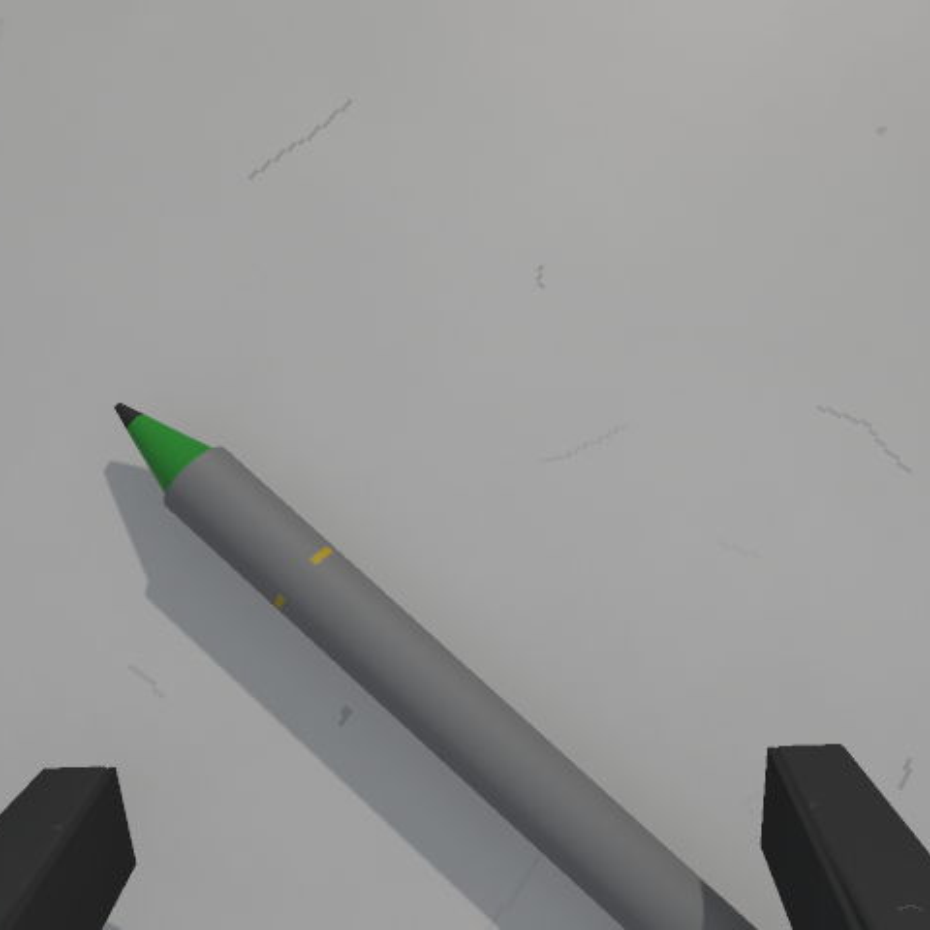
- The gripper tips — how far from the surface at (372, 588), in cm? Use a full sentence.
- The Euclidean distance from the gripper fingertips to the surface at (372, 588) is 3 cm.
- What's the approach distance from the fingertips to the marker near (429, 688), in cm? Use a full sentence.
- The forward offset of the marker near (429, 688) from the gripper's fingertips along the gripper's axis is 1 cm.
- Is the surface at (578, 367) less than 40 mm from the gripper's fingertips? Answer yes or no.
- No
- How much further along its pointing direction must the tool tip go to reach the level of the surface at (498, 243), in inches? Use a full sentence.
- Projected onto the approach axis, the distance from the fingertips to the surface at (498, 243) comes to 2 in.
